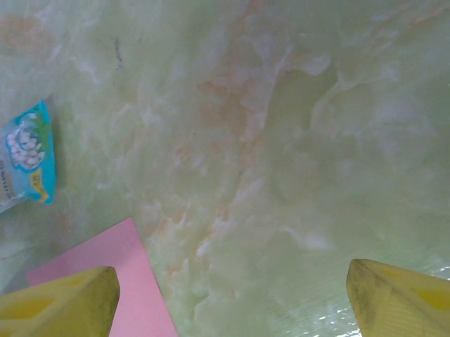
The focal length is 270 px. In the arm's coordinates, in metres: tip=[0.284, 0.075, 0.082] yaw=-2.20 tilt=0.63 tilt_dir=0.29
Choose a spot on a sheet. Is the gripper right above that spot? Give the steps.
Sheet: pixel (138, 281)
Spot straight below the gripper: (295, 224)
Offset right in the image ≈ -0.128 m
Offset up in the image ≈ -0.061 m
Image right, in the arm's axes = (cos(yaw), sin(yaw)) = (cos(-2.20), sin(-2.20)) = (-0.589, -0.808)
Image up, in the arm's axes = (-sin(yaw), cos(yaw)) = (0.808, -0.589)
Move = offset right × image right + offset up × image up = -0.128 × (-0.589, -0.808) + (-0.061) × (0.808, -0.589) = (0.026, 0.139) m
Goal = tip + move = (0.284, 0.075) + (0.026, 0.139) = (0.310, 0.214) m
Distance to move = √(0.026² + 0.139²) = 0.141 m
Lined up (within 0.02 m)? 0.141 ≥ 0.02, so no
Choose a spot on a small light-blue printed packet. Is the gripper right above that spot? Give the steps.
Small light-blue printed packet: pixel (24, 158)
Spot straight below the gripper: (295, 224)
Offset right in the image ≈ -0.240 m
Offset up in the image ≈ 0.041 m
Image right, in the arm's axes = (cos(yaw), sin(yaw)) = (cos(-2.20), sin(-2.20)) = (-0.589, -0.808)
Image up, in the arm's axes = (-sin(yaw), cos(yaw)) = (0.808, -0.589)
Move = offset right × image right + offset up × image up = -0.240 × (-0.589, -0.808) + 0.041 × (0.808, -0.589) = (0.174, 0.170) m
Goal = tip + move = (0.284, 0.075) + (0.174, 0.170) = (0.458, 0.245) m
Distance to move = √(0.174² + 0.170²) = 0.243 m
Lined up (within 0.02 m)? 0.243 ≥ 0.02, so no
